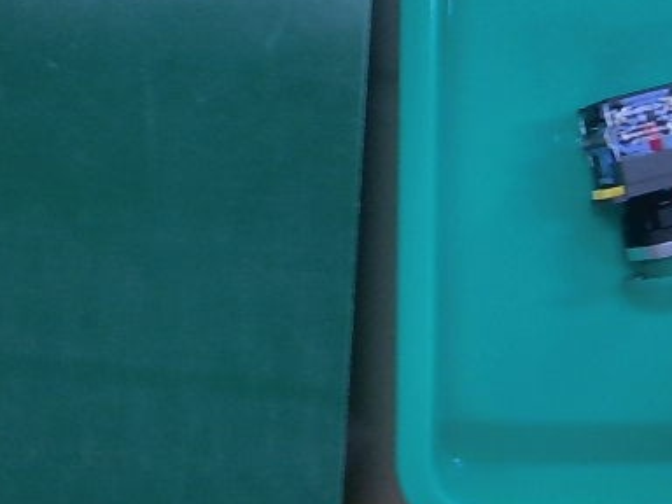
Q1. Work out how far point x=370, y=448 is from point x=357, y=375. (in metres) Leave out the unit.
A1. 0.033

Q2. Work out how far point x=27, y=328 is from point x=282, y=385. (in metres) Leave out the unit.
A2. 0.087

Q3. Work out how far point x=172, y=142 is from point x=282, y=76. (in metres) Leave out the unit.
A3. 0.042

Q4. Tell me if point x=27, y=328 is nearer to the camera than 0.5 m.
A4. Yes.

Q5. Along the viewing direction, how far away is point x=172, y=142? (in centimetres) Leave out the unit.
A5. 26.2

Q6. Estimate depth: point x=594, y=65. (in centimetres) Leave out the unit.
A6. 33.8

